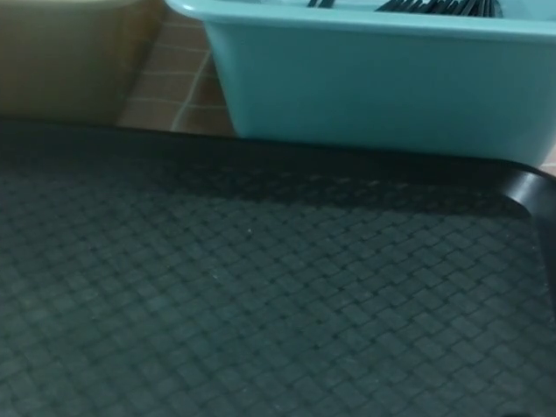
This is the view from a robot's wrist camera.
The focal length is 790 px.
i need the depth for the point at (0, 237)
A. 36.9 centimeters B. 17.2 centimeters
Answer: A. 36.9 centimeters
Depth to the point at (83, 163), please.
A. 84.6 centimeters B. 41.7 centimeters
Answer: B. 41.7 centimeters
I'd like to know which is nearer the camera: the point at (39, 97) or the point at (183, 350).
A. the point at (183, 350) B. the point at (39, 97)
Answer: A. the point at (183, 350)
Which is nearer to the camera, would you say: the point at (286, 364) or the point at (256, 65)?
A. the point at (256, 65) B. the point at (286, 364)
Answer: B. the point at (286, 364)
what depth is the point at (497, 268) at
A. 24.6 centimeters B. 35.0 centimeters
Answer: B. 35.0 centimeters
